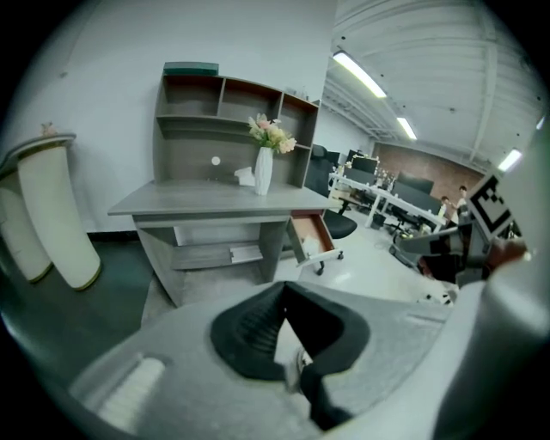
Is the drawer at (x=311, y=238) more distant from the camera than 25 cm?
Yep

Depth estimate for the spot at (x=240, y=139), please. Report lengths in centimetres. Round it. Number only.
69

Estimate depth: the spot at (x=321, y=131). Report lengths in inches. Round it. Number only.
124

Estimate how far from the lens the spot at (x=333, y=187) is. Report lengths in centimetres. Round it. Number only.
291

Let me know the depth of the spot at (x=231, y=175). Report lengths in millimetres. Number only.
769

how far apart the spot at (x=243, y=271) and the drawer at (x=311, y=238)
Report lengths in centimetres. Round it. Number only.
69

